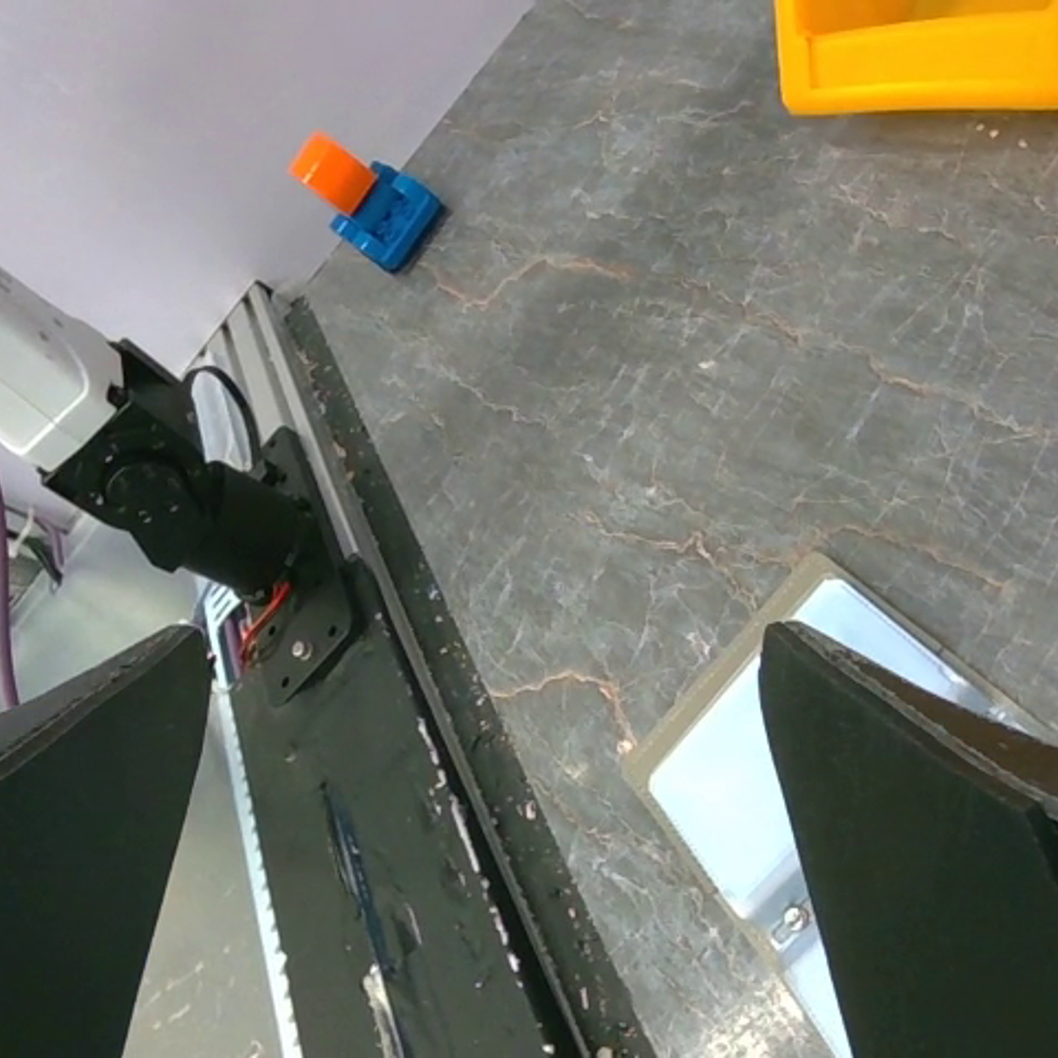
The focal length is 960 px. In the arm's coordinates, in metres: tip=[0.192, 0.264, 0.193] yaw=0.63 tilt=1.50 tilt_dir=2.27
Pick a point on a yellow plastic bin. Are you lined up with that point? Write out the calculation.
Yellow plastic bin: pixel (876, 54)
Going straight down, the gripper lands at: (916, 868)
Gap right in the image: about 0.069 m, after correcting for the viewing angle (in raw pixels, the point is left of the landing spot)
Gap up in the image: about 0.268 m
Image right, in the arm's axes = (cos(yaw), sin(yaw)) = (cos(0.63), sin(0.63)) = (0.808, 0.589)
Image up, in the arm's axes = (-sin(yaw), cos(yaw)) = (-0.589, 0.808)
Move = gap right * image right + gap up * image up = 0.069 * (0.808, 0.589) + 0.268 * (-0.589, 0.808) = (-0.102, 0.257) m
Goal = tip + move = (0.192, 0.264) + (-0.102, 0.257) = (0.090, 0.521) m
Distance to move = sqrt((-0.102)^2 + 0.257^2) = 0.277 m
Lined up (within 0.02 m)? 0.277 >= 0.02, so no
